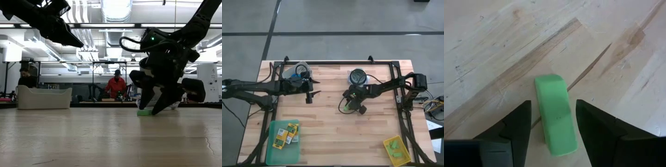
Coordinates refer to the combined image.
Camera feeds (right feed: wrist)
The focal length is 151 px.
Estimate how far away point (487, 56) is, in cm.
10.9
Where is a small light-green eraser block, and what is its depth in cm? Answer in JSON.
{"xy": [556, 115], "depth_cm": 10.0}
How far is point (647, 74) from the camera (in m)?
0.158
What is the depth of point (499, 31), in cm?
11.6
